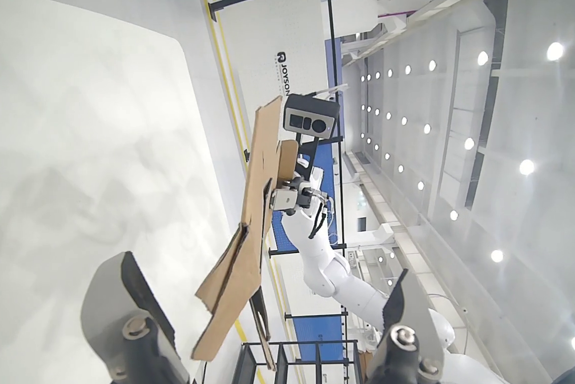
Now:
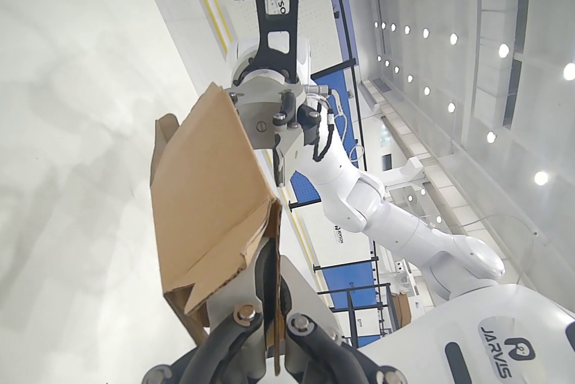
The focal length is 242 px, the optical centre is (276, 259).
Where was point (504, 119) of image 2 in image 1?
[466, 201]
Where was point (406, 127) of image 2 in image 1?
[380, 196]
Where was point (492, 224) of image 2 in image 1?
[453, 292]
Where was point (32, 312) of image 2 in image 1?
[45, 338]
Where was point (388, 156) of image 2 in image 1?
[363, 219]
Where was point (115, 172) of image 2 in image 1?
[134, 217]
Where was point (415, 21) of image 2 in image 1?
[396, 110]
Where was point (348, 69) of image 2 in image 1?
[336, 143]
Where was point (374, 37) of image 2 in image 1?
[360, 118]
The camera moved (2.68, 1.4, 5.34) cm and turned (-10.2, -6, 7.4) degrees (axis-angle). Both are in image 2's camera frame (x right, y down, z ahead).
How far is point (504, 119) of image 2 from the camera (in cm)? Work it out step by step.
Match in image 1: (466, 201)
Lens distortion: too large to triangulate
Depth ≈ 361.7 cm
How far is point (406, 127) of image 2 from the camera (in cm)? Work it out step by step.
Match in image 1: (380, 196)
Lens distortion: small
With the camera's turn undone = (380, 196) rotated by (10.2, 6, -7.4) degrees = (407, 126)
Disparity in x = 407 − 406 = 1 px, too small to triangulate
Depth ≈ 588.4 cm
